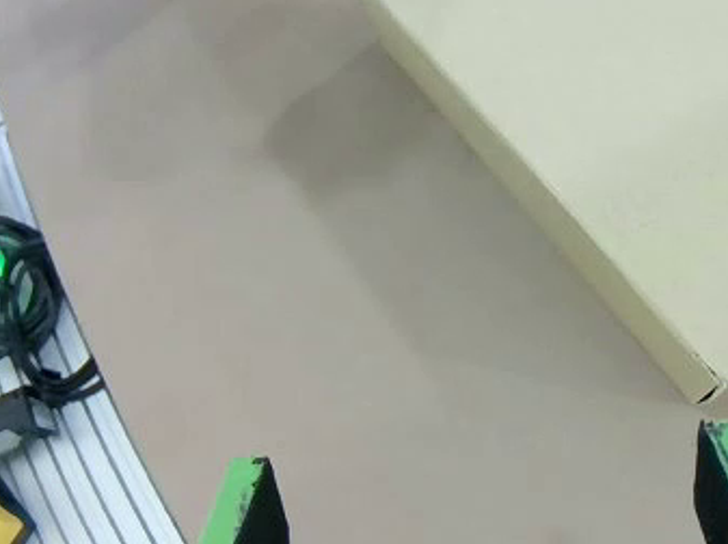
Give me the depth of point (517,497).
452 mm
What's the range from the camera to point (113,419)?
714 mm
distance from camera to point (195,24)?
620 mm
